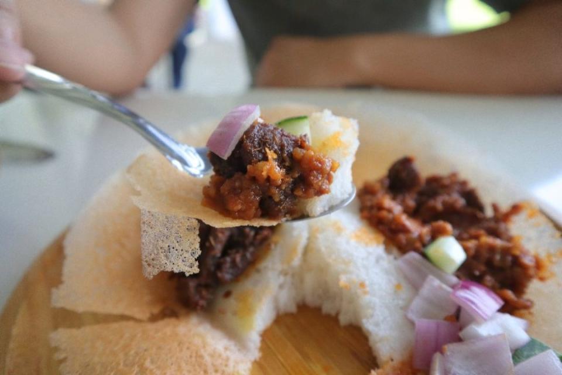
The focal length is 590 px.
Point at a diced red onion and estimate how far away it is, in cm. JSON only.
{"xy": [499, 329], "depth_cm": 22.7}
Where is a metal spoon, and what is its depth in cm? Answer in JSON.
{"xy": [137, 123], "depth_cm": 24.7}
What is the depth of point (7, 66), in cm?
24.1
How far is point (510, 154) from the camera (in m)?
0.341
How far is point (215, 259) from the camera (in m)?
0.249
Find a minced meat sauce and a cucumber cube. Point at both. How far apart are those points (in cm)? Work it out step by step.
Minced meat sauce: at (448, 217), depth ≈ 27.7 cm
Cucumber cube: at (446, 254), depth ≈ 24.8 cm
Gap in the image plane ≈ 1.7 cm
Depth gap = 27.7 - 24.8 = 2.9 cm
Distance = √(gap in the image plane² + depth gap²) = √(1.7² + 2.9²) = 3.4 cm
